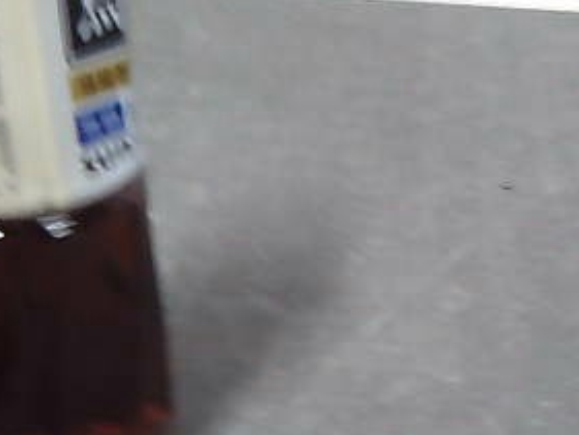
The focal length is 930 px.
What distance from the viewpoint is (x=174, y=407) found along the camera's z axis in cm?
29.0

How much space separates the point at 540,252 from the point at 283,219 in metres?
0.12

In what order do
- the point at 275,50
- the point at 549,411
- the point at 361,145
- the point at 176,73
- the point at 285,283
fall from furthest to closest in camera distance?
1. the point at 275,50
2. the point at 176,73
3. the point at 361,145
4. the point at 285,283
5. the point at 549,411

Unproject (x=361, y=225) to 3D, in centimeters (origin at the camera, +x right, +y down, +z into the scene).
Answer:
(3.2, 0.4, 41.4)

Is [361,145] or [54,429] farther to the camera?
[361,145]

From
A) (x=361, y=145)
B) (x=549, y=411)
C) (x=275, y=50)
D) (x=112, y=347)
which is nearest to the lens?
(x=112, y=347)

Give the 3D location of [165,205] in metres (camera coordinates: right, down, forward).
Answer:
(-0.056, -0.005, 0.427)

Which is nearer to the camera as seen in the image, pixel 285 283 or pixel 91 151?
pixel 91 151

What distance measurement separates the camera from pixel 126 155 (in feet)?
0.75

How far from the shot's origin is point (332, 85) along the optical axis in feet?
1.82

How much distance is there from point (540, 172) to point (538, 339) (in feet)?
0.47

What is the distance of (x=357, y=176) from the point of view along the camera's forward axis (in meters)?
0.46

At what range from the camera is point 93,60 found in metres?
0.21

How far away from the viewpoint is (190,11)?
2.172 feet

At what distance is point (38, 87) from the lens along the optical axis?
20.4cm

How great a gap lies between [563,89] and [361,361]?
29.8 centimetres

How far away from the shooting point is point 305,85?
55.4cm

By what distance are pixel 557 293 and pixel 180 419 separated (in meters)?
0.16

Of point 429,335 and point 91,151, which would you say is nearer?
point 91,151

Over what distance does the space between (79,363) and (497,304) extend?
0.604 ft

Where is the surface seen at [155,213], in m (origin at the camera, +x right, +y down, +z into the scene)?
(-0.059, -0.002, 0.421)

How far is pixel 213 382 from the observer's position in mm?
321

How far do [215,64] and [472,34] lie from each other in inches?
7.39
